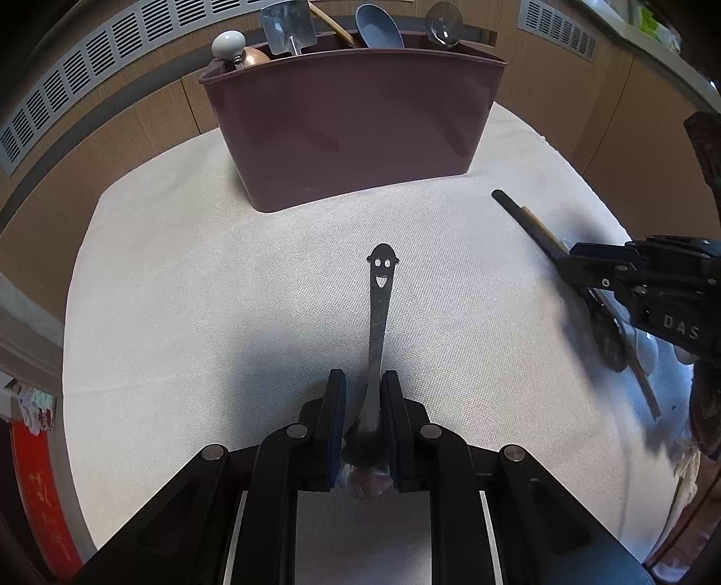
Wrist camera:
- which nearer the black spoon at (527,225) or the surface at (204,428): The surface at (204,428).
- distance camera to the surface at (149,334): 137mm.
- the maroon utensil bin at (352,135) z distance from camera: 144mm.
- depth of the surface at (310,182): 168mm.
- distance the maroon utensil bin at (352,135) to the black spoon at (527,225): 138mm.
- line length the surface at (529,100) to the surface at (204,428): 662mm.
